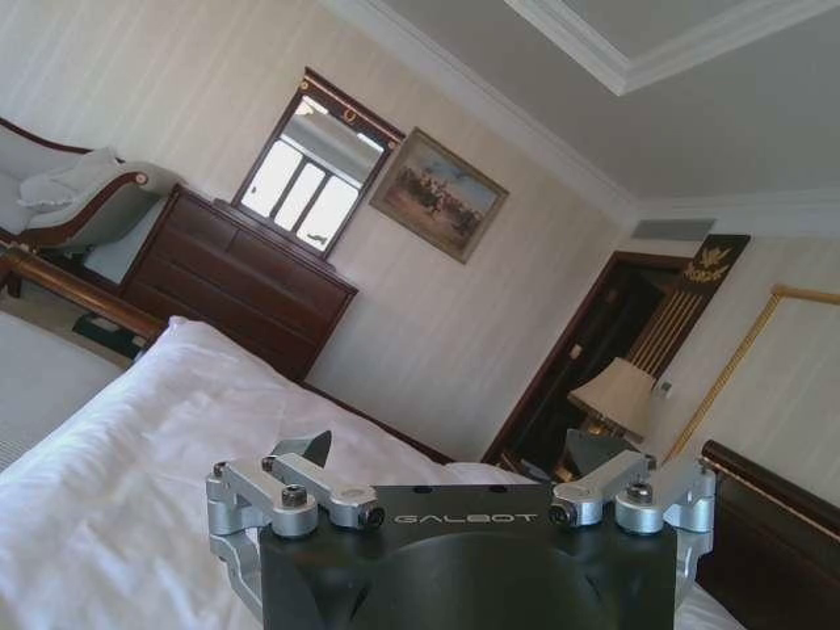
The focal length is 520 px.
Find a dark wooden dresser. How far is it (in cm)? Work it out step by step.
Pixel: (211, 265)
Endpoints: (148, 237), (329, 335)
Size in pixels = √((329 - 148)² + (335 - 237)²) = 206 px
True size ≈ 111.2 cm
Distance from the camera = focal length × true size / size in pixels = 520 × 111.2 / 206 = 280.7 cm
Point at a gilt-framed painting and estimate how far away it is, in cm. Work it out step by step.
Pixel: (429, 190)
Endpoints: (393, 165), (487, 226)
Size in pixels = √((487 - 393)² + (226 - 165)²) = 112 px
True size ≈ 76.6 cm
Distance from the camera = focal length × true size / size in pixels = 520 × 76.6 / 112 = 355.6 cm
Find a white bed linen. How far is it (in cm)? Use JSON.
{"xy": [103, 524], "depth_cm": 65.0}
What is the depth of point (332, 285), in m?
3.03
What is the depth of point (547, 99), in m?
3.14
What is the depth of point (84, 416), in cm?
93.6
